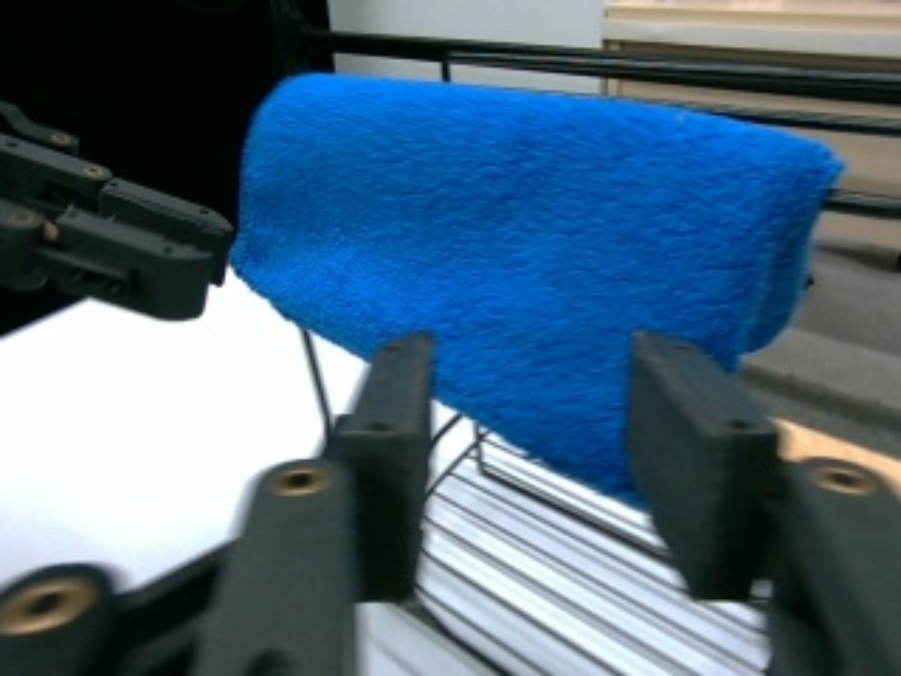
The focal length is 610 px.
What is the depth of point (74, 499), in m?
0.41
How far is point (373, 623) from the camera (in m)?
0.33
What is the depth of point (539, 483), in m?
0.40
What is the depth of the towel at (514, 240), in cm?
14.3
